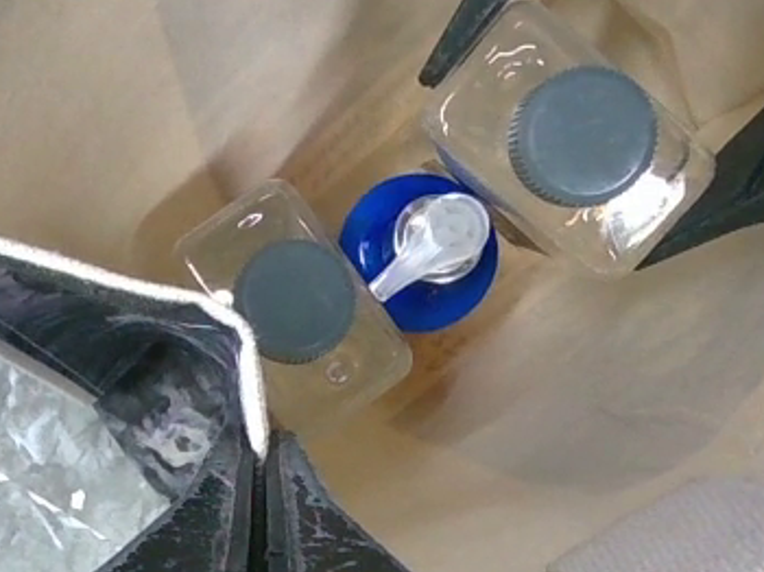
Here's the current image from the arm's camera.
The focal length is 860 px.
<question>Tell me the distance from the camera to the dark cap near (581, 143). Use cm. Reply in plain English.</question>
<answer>Seen from the camera, the dark cap near (581, 143) lies at a depth of 21.6 cm.</answer>
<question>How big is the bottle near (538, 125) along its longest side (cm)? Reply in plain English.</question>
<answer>In real life, the bottle near (538, 125) is about 7.1 cm long.</answer>
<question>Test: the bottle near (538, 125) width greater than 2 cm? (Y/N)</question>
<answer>Y</answer>
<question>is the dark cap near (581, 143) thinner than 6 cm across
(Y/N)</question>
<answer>Y</answer>
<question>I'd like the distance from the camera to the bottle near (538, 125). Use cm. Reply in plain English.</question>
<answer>The range from the camera to the bottle near (538, 125) is 21.7 cm.</answer>
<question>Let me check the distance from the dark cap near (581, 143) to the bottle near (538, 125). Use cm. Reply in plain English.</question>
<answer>In the real scene, the dark cap near (581, 143) and the bottle near (538, 125) are separated by 1.2 cm, point to point.</answer>
